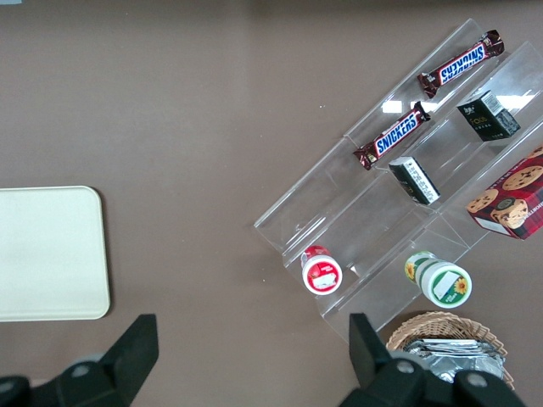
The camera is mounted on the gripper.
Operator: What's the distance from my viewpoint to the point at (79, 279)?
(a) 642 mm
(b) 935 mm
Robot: (a)
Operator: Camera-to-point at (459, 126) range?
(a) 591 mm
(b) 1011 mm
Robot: (a)
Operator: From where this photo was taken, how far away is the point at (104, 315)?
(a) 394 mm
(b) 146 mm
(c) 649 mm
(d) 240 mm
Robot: (c)
